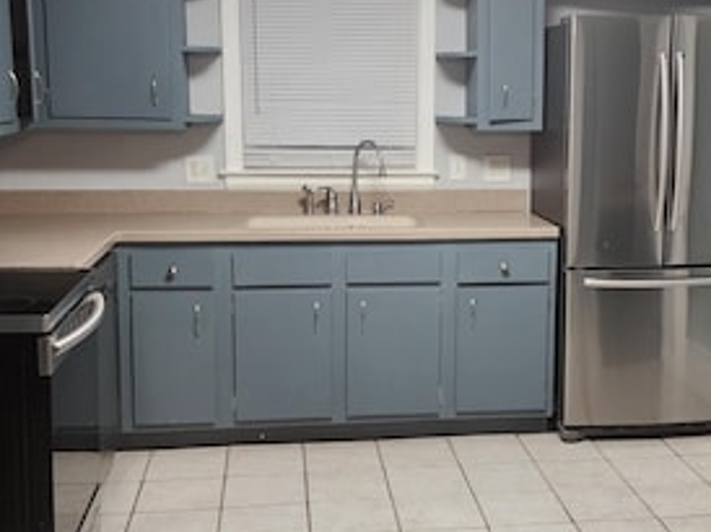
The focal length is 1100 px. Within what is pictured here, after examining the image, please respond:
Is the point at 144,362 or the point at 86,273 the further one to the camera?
the point at 144,362

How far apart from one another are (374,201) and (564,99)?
1.04 meters

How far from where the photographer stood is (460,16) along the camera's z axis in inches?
194

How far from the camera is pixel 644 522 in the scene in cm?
362

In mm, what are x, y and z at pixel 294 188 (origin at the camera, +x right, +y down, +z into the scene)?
(-266, -348, 4966)

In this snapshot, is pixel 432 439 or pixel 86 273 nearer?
pixel 86 273

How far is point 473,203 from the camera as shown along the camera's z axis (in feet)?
16.4

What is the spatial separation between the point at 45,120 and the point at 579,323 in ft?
7.53

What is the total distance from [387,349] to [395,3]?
1.56 metres

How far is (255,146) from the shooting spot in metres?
4.95

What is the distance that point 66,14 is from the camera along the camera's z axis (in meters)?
4.49

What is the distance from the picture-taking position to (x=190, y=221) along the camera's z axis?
4.69 m

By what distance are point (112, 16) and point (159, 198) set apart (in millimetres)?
819

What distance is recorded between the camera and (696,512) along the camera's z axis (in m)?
3.70

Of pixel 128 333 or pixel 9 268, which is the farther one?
pixel 128 333

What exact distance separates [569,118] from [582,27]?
0.35 metres

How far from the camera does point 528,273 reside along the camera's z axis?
14.7 ft

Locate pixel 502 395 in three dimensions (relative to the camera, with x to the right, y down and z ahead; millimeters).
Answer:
(616, 542, 4557)

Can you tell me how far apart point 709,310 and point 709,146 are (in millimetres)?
675

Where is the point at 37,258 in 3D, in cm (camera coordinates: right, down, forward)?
(-101, -2, 364)

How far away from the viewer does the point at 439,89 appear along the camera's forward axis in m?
4.96
